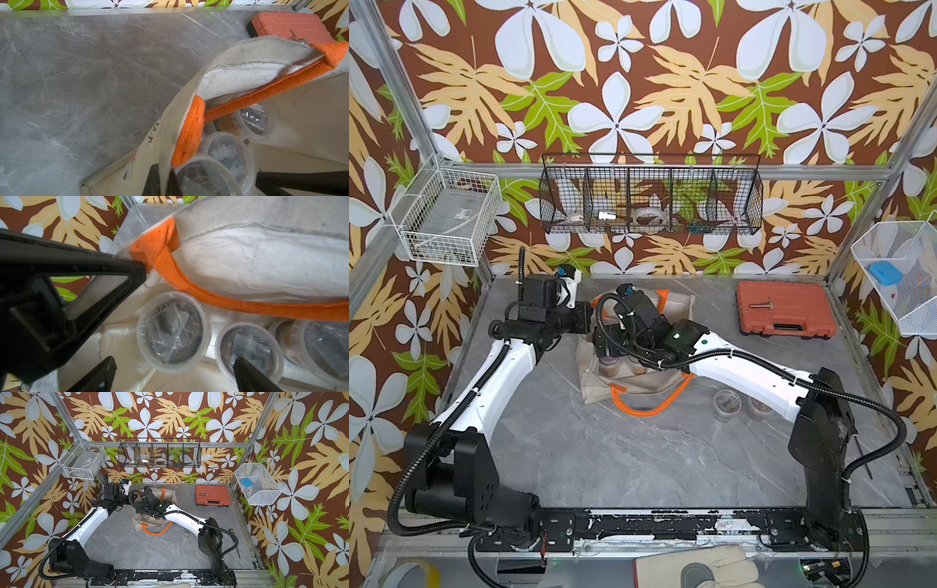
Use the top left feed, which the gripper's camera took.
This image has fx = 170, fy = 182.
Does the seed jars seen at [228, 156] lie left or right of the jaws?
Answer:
Right for the seed jars seen at [228, 156].
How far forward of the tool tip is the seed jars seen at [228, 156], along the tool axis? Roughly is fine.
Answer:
I'd say 8 centimetres.
